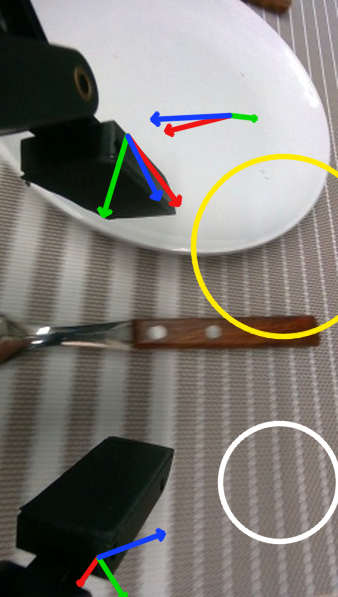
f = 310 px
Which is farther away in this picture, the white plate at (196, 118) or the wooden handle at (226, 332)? the white plate
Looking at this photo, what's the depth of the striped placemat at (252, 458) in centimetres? about 13.8 cm
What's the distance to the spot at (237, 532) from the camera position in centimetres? about 12.8 cm
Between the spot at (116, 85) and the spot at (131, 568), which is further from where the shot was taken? the spot at (116, 85)
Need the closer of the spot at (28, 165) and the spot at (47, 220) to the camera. the spot at (28, 165)
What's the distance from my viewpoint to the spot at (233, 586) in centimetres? about 12.2 cm
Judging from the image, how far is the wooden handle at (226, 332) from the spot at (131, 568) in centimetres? about 9.9 cm
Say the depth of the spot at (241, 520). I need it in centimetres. about 13.0 cm
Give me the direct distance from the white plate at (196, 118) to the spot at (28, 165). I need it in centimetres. about 14.6 cm
